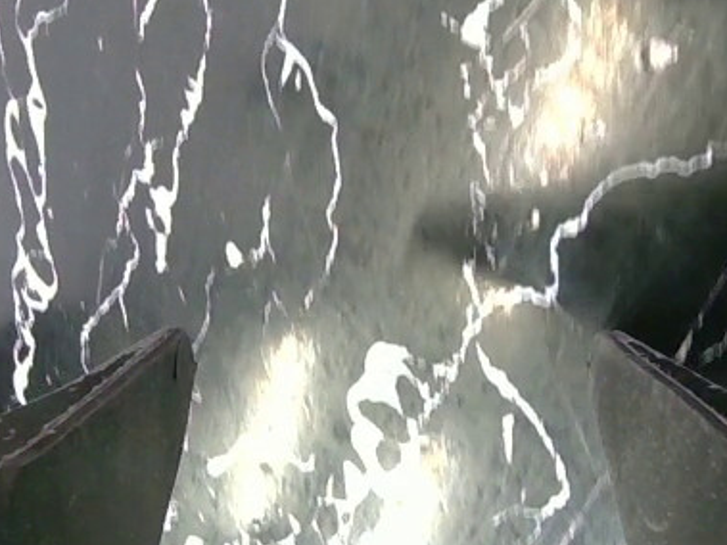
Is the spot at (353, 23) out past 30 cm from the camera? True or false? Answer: false
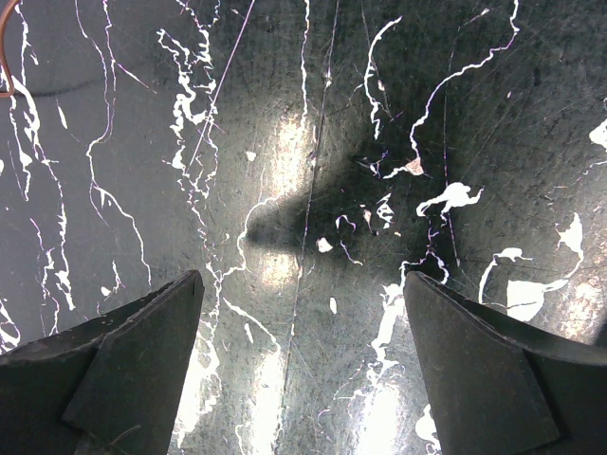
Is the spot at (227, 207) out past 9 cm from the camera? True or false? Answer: true
